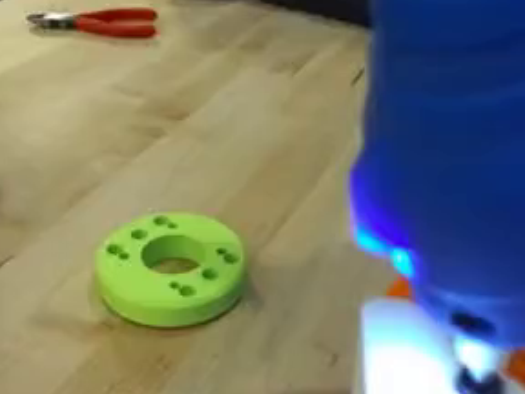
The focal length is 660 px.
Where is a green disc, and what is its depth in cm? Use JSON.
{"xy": [172, 259], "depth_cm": 41.7}
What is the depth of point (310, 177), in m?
0.522
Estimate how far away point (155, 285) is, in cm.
37.3
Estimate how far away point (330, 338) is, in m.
0.384
